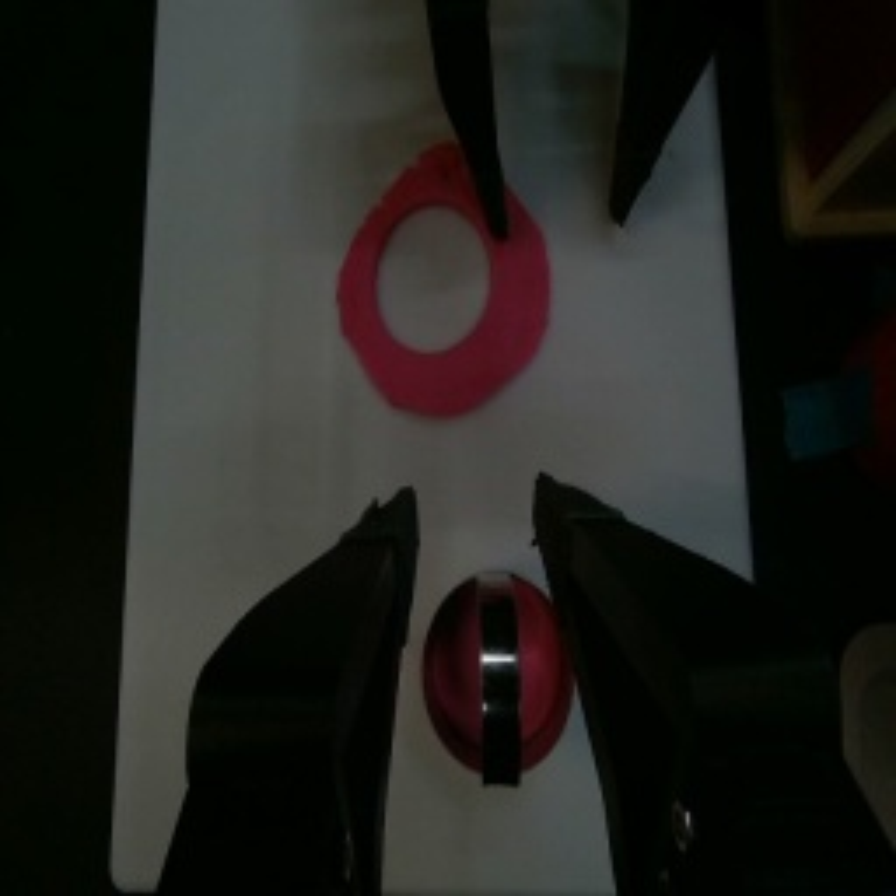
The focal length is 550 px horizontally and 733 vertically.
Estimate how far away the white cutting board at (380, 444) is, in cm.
22.7
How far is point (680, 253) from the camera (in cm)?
23.0
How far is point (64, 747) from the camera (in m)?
0.217
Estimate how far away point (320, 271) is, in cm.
23.7
